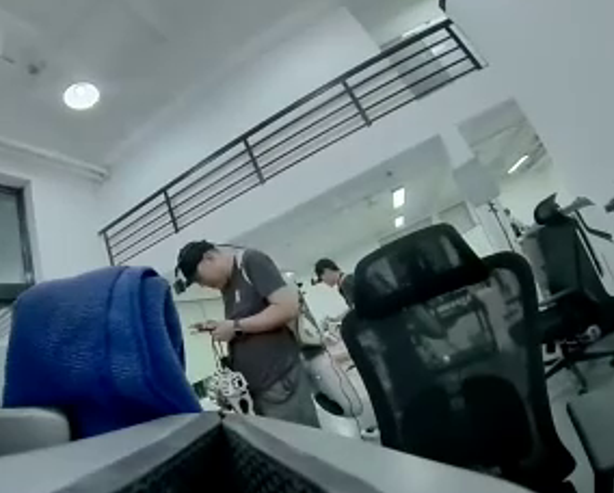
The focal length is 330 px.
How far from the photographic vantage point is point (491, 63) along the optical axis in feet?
10.841

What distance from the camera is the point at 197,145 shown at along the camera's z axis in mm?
4479

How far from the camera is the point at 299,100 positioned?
13.289ft

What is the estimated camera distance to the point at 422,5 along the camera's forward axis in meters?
4.958

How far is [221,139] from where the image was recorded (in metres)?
4.379

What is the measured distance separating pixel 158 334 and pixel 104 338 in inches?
0.87

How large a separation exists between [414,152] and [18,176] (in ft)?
17.949

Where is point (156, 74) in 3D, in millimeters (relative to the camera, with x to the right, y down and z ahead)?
(-2200, -2701, 4346)

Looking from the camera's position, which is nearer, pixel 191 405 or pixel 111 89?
pixel 191 405

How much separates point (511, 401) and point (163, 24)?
16.781ft

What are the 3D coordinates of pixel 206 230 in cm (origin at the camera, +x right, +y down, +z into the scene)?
(-135.1, -22.7, 428.4)

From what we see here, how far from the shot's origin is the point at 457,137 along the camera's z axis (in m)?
3.438

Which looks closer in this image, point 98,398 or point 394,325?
point 98,398

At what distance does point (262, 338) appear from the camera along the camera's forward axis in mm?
1387

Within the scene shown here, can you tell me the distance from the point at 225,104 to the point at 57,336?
4.934 m

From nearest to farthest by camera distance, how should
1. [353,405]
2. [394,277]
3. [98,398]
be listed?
[98,398] → [394,277] → [353,405]

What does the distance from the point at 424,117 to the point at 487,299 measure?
3331mm

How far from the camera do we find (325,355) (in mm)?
1501

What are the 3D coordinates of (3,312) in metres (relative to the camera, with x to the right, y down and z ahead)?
(-3.879, 0.884, 3.046)

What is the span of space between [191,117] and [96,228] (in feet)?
7.968

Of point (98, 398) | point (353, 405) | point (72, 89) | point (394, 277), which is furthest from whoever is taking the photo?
point (72, 89)

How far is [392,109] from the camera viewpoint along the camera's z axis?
3.732 meters

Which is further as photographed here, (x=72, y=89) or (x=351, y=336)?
(x=72, y=89)
